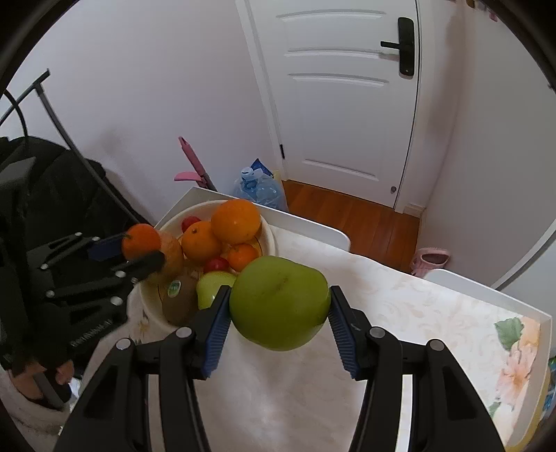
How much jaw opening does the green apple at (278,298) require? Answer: 4.8 cm.
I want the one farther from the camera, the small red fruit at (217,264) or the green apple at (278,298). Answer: The small red fruit.
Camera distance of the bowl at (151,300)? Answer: 23.6 cm.
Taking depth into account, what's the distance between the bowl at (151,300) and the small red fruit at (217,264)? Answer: 10.9 cm.
